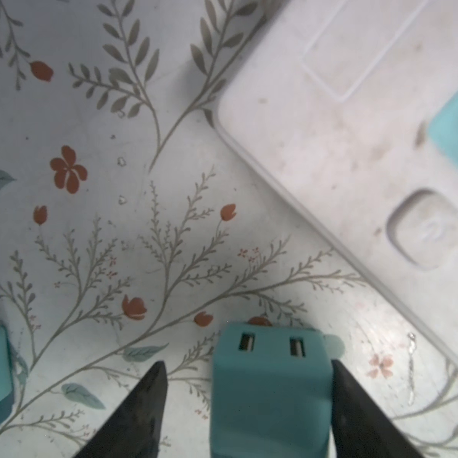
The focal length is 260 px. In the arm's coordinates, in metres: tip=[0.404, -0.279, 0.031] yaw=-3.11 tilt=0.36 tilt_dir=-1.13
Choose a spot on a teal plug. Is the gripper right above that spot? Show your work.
Teal plug: pixel (269, 388)
Going straight down, the gripper lands at: (243, 377)
Offset right in the picture ≈ 0.010 m
Offset up in the picture ≈ 0.006 m (measured in the arm's xy plane; from this camera angle, the point appears below the landing spot)
Picture right, in the arm's axes = (cos(yaw), sin(yaw)) = (cos(-3.11), sin(-3.11)) = (-1.000, -0.032)
Picture up, in the arm's axes = (-sin(yaw), cos(yaw)) = (0.032, -1.000)
Move = offset right × picture right + offset up × picture up = 0.010 × (-1.000, -0.032) + 0.006 × (0.032, -1.000) = (-0.010, -0.006) m
New position = tip + move = (0.404, -0.279) + (-0.010, -0.006) = (0.394, -0.285) m
Distance to move = √((-0.010)² + (-0.006)²) = 0.012 m
Lined up (within 0.02 m)? 0.012 < 0.02, so yes
